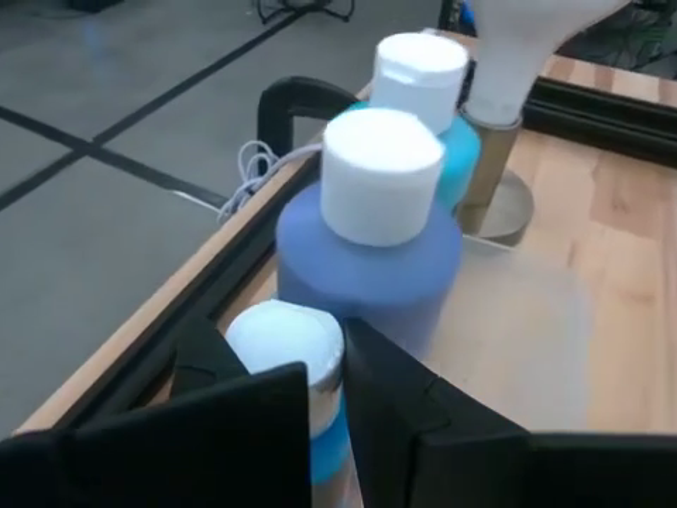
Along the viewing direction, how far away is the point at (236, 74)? roughly 226.0 centimetres
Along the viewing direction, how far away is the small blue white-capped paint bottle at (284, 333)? roughly 9.7 centimetres
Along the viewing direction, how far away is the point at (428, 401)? roughly 7.1 centimetres
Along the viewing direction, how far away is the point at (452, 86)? roughly 13.7 centimetres
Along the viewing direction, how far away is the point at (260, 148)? roughly 41.1 centimetres
